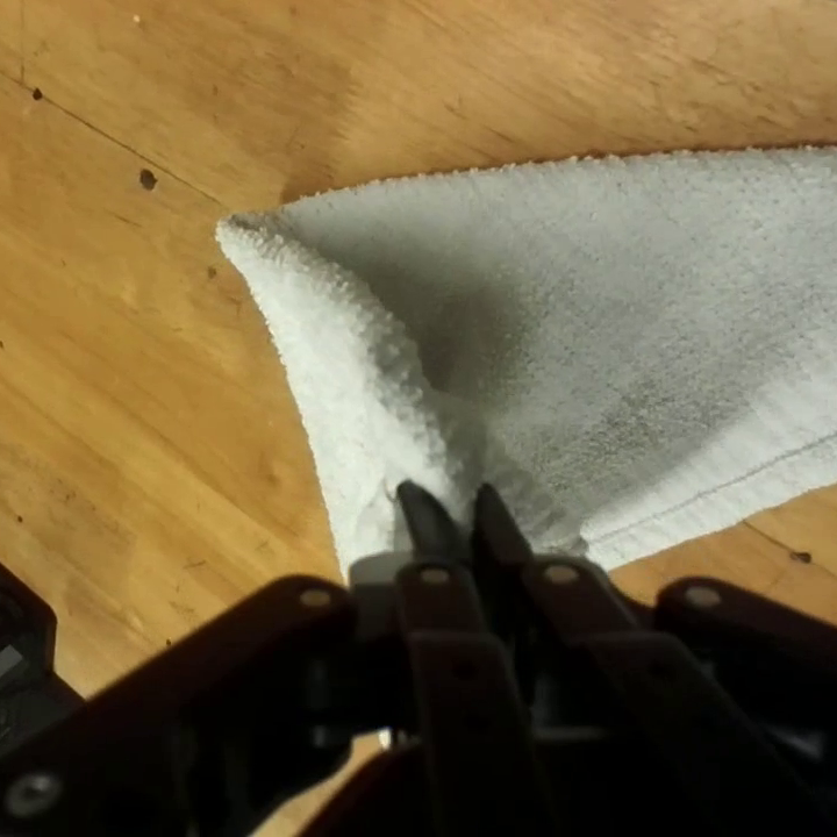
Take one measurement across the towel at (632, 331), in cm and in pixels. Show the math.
True size ≈ 13.4 cm
Endpoints: (624, 158), (644, 554)
Size in pixels = √((644 - 624)² + (554 - 158)²) = 397 px
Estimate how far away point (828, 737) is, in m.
0.105
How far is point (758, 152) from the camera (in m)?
0.229
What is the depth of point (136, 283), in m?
0.407
